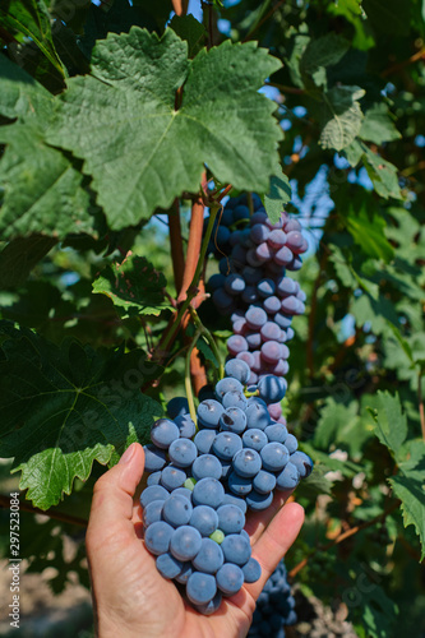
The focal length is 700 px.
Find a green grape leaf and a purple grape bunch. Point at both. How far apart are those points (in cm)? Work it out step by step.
Green grape leaf: at (164, 129), depth ≈ 36.8 cm
Purple grape bunch: at (215, 484), depth ≈ 39.0 cm
Offset across the image ≈ 19.4 cm
Depth offset = 39.0 − 36.8 = 2.2 cm
Distance = √(offset across the image² + depth offset²) = √(19.4² + 2.2²) = 19.5 cm
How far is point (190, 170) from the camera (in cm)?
35.2
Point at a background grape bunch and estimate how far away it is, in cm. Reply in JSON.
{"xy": [257, 285], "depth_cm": 50.0}
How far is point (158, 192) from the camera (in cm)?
34.3
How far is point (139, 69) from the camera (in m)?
0.378
